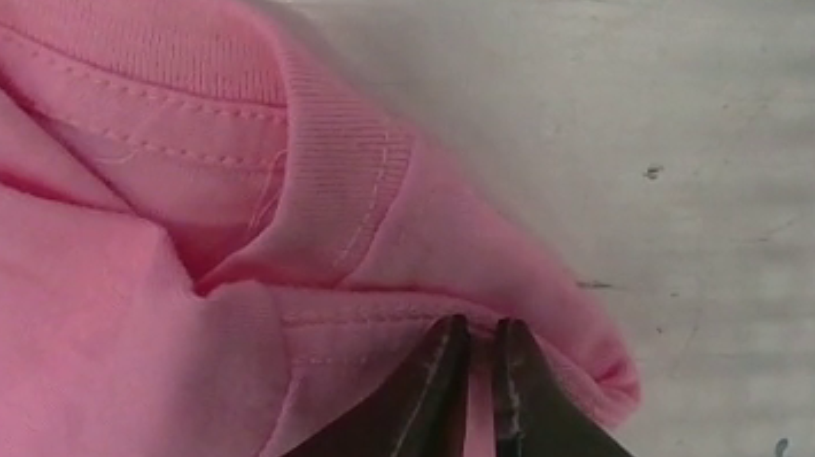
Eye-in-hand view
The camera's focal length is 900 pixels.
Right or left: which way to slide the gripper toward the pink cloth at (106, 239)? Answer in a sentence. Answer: From the hand's current position, the pink cloth at (106, 239) is to the left.
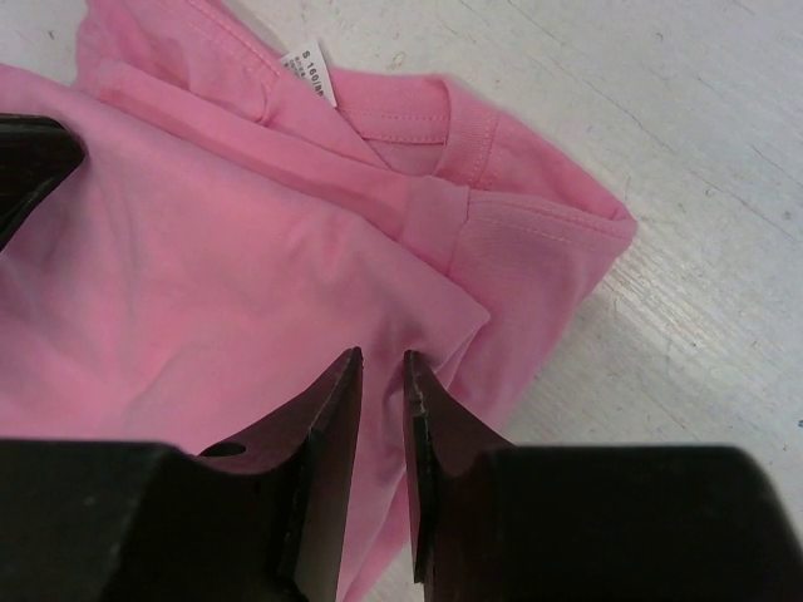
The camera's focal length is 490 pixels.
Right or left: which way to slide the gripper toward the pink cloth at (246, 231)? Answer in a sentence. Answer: From the hand's current position, the pink cloth at (246, 231) is to the left.
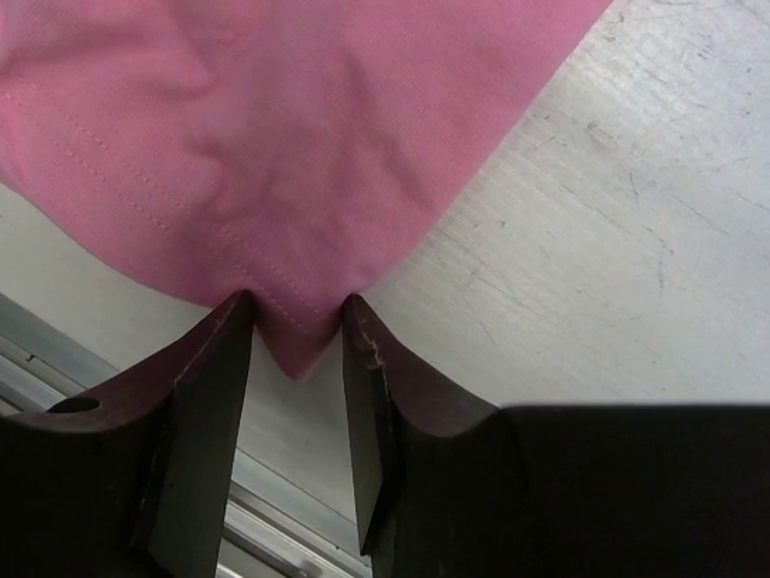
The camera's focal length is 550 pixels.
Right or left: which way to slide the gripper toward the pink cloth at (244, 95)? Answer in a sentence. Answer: From the hand's current position, the pink cloth at (244, 95) is to the left.
